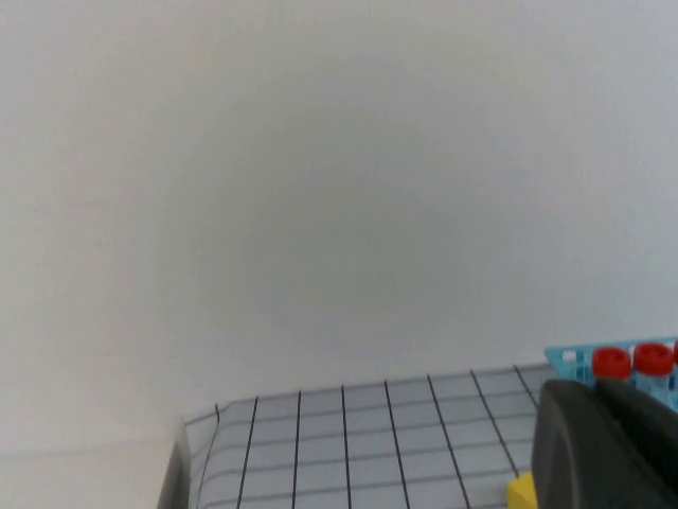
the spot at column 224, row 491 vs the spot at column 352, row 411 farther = spot at column 352, row 411
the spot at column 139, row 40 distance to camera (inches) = 23.2
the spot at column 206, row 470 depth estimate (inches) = 24.7
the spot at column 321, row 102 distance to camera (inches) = 24.2
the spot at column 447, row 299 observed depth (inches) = 27.4
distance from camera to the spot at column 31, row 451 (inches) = 29.1
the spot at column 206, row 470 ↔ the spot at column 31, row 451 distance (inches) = 9.8
